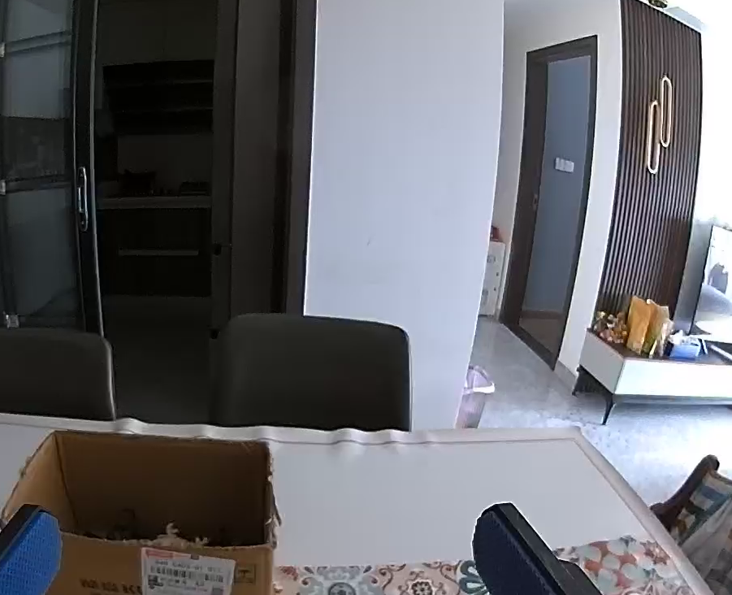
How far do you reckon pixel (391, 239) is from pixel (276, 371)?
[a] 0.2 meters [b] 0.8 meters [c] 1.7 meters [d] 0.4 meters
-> [b] 0.8 meters
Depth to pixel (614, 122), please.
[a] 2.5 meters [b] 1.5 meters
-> [a] 2.5 meters
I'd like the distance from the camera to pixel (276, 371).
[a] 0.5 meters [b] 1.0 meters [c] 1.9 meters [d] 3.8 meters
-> [b] 1.0 meters
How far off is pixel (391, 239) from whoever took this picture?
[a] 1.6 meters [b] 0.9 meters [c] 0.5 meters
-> [a] 1.6 meters
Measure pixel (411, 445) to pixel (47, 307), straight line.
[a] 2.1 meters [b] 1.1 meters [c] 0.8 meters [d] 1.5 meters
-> [d] 1.5 meters
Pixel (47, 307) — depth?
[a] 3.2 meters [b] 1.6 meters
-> [b] 1.6 meters
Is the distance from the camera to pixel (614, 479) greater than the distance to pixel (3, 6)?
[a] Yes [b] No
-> [b] No
